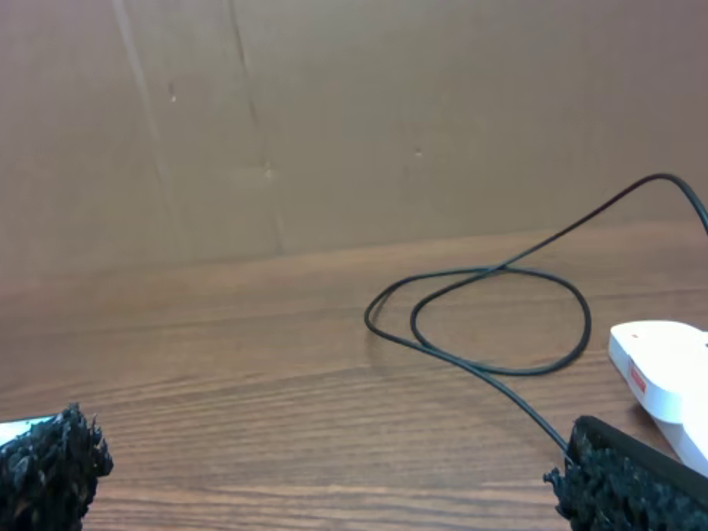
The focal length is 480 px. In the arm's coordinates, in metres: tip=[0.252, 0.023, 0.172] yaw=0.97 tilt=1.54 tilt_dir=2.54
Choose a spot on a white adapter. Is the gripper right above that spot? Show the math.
White adapter: pixel (705, 393)
Spot straight below the gripper: below the image
Gap right in the image ≈ 0.189 m
Gap up in the image ≈ 0.138 m
Image right, in the arm's axes = (cos(yaw), sin(yaw)) = (cos(0.97), sin(0.97)) = (0.565, 0.825)
Image up, in the arm's axes = (-sin(yaw), cos(yaw)) = (-0.825, 0.565)
Move = gap right × image right + gap up × image up = 0.189 × (0.565, 0.825) + 0.138 × (-0.825, 0.565) = (-0.007, 0.234) m
Target = tip + move = (0.252, 0.023) + (-0.007, 0.234) = (0.245, 0.257) m
Length of the move = √((-0.007)² + 0.234²) = 0.234 m
Lined up (within 0.02 m)? 0.234 ≥ 0.02, so no
